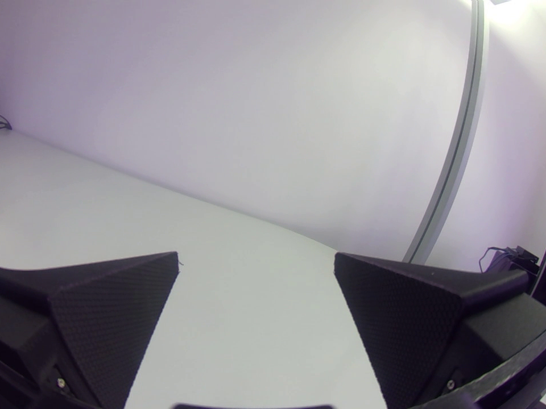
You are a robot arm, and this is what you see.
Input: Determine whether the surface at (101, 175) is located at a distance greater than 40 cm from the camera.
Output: Yes.
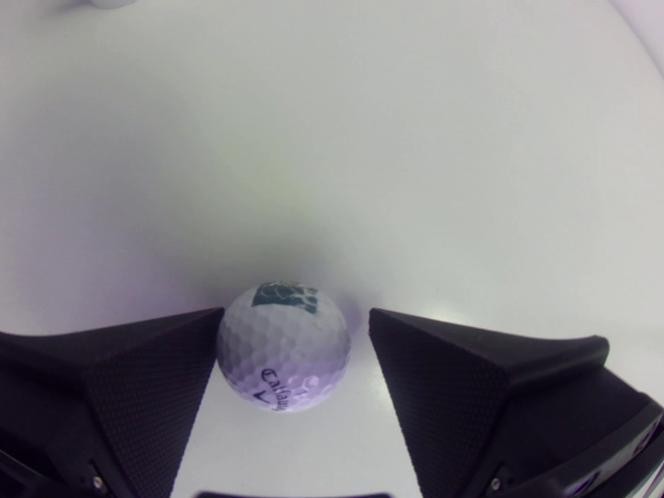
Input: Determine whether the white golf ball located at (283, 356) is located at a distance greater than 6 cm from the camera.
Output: Yes.
